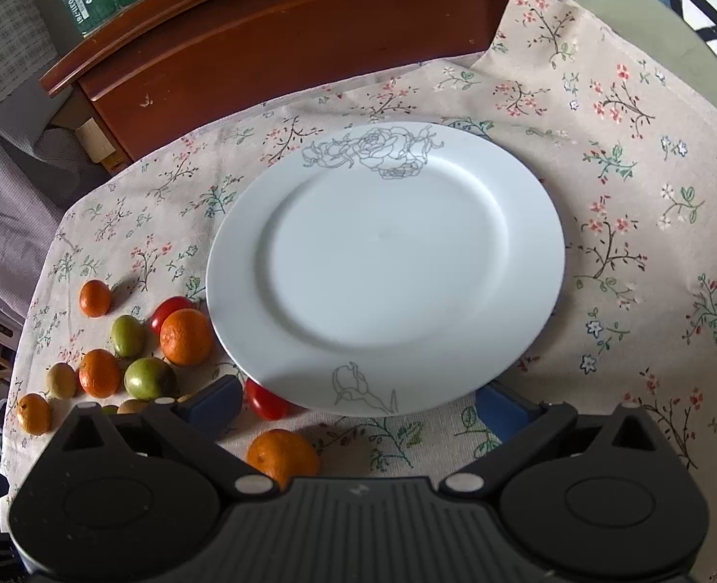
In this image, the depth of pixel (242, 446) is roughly 16.0 cm.
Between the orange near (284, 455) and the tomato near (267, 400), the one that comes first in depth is the orange.
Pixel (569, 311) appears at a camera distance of 15.8 cm.
